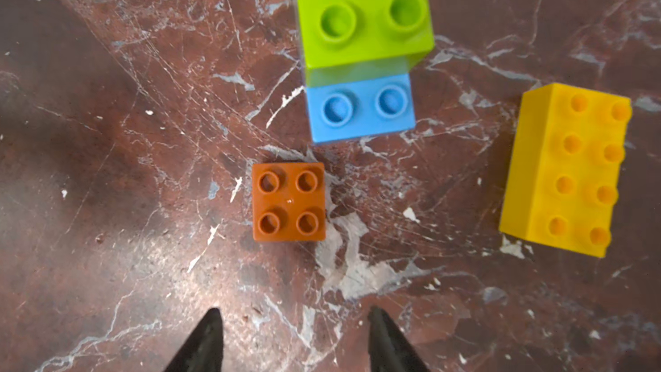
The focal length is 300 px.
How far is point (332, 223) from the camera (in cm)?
14.8
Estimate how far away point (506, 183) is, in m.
0.145
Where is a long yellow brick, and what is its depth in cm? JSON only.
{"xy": [567, 167], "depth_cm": 12.5}
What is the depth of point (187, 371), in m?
0.068
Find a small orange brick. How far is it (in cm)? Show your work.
Location: (289, 201)
Endpoints: (252, 202), (325, 202)
Apparent size = 325 − 252 = 73 px
True size ≈ 3.2 cm
Depth = focal length × true size ÷ apparent size = 300 × 3.2 ÷ 73 = 13.2 cm
